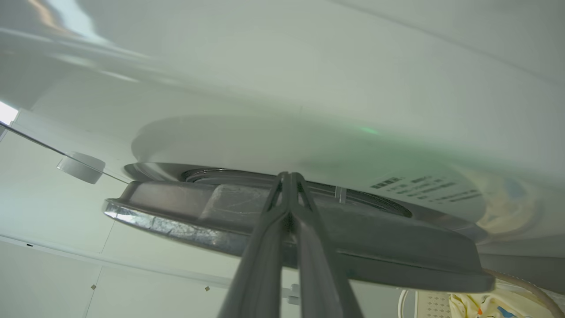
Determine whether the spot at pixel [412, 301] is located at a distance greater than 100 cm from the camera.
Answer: No
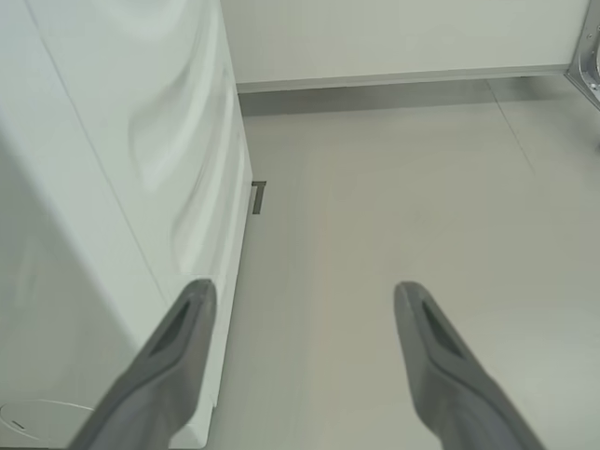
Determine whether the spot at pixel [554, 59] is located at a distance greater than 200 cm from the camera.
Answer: No
